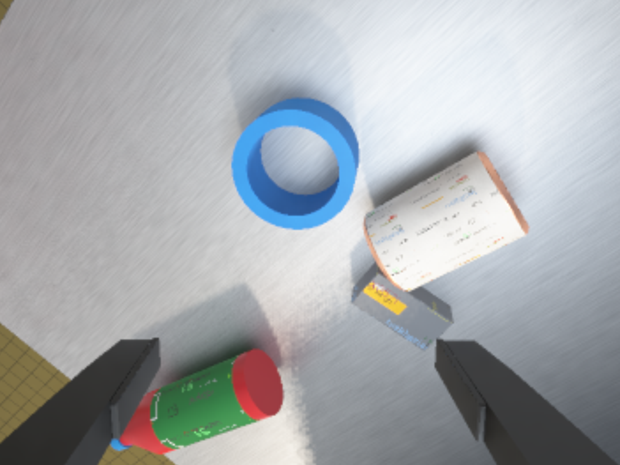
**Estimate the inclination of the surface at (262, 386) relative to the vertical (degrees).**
0

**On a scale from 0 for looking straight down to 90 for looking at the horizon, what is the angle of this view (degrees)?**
27

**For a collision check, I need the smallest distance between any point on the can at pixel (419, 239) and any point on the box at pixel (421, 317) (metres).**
0.011

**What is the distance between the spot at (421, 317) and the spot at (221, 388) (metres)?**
0.209

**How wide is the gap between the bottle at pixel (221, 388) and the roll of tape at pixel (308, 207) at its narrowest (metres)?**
0.160

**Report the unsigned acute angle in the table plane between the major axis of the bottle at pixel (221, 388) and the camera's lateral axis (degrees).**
32

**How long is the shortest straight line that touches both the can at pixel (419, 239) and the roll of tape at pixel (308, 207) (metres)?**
0.021

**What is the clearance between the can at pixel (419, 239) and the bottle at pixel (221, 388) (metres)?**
0.182

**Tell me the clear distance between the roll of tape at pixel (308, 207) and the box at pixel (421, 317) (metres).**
0.071

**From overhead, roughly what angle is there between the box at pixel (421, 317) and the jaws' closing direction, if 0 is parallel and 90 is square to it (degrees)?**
33

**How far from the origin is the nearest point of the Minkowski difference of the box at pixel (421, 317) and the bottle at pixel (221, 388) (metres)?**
0.126

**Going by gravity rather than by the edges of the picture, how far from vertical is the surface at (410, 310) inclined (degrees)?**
89

